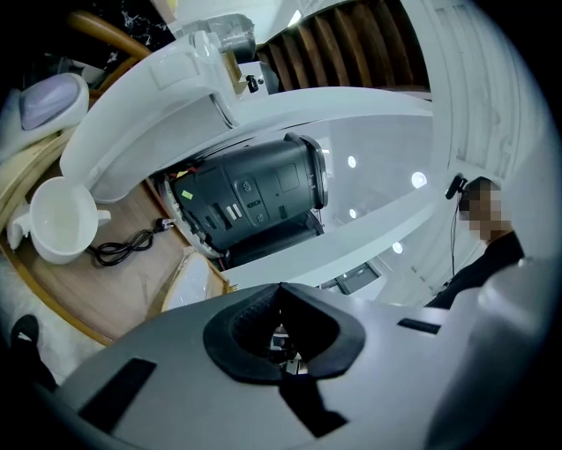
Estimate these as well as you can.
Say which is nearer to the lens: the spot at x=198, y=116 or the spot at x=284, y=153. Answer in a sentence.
It looks like the spot at x=198, y=116 is nearer.
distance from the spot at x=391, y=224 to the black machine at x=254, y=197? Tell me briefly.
About 97.6 centimeters apart.
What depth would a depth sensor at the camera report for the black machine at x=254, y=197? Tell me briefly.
Close to 77.8 centimeters.
